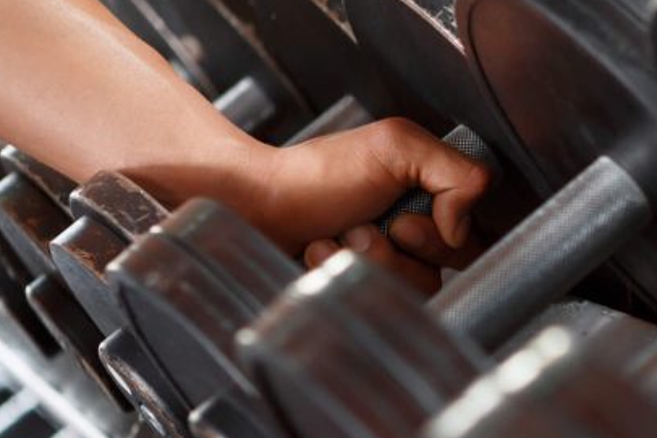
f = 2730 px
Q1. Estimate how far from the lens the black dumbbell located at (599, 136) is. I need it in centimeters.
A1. Close to 124.0 centimeters.

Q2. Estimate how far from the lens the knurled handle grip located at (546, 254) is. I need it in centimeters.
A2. Close to 124.3 centimeters.

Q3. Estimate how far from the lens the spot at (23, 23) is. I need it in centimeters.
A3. Close to 149.9 centimeters.

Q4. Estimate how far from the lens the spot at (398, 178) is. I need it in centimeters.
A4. Close to 144.4 centimeters.

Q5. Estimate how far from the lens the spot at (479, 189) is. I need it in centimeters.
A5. Close to 142.6 centimeters.

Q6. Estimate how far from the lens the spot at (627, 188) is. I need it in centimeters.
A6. Close to 123.4 centimeters.

